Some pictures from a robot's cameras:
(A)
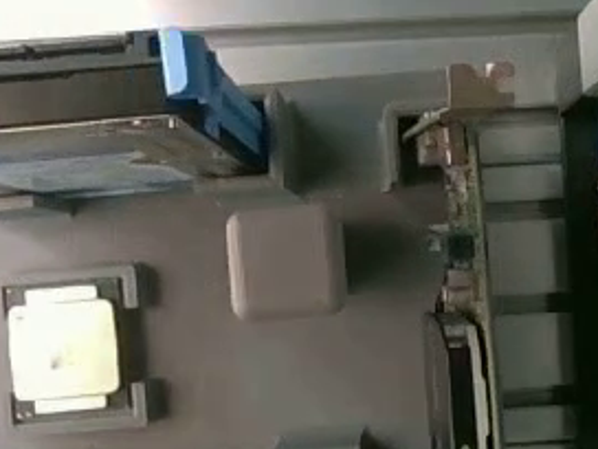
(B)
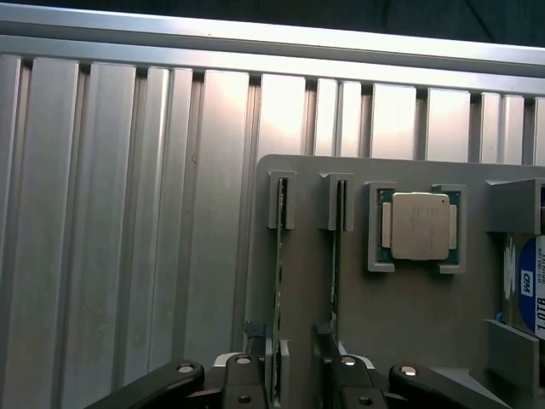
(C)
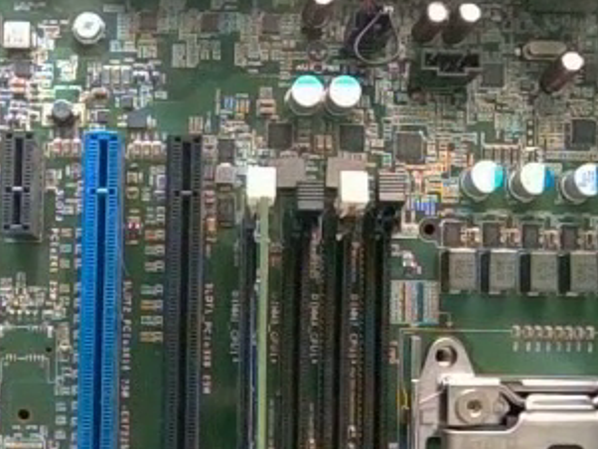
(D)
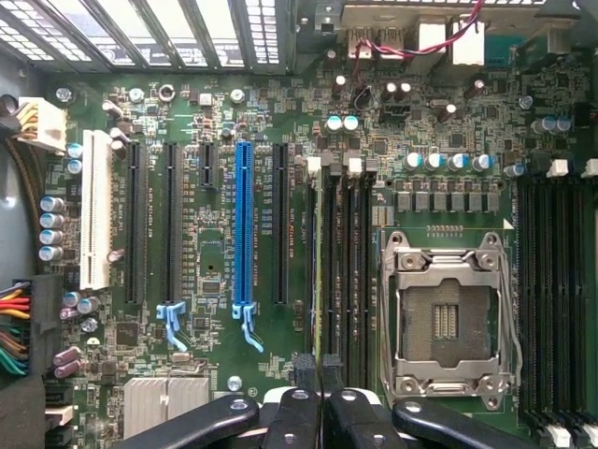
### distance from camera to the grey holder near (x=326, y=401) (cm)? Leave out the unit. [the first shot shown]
35.9

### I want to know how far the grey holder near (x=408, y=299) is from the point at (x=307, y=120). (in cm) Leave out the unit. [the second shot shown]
14.1

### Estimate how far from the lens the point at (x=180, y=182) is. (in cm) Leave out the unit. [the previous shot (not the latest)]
19.7

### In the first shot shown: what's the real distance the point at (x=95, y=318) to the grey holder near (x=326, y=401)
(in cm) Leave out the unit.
9.8

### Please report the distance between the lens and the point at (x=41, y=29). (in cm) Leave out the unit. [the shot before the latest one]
20.5

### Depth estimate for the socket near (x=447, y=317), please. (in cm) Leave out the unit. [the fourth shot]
21.3

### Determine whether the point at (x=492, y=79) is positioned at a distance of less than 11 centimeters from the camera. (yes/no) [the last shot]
No.

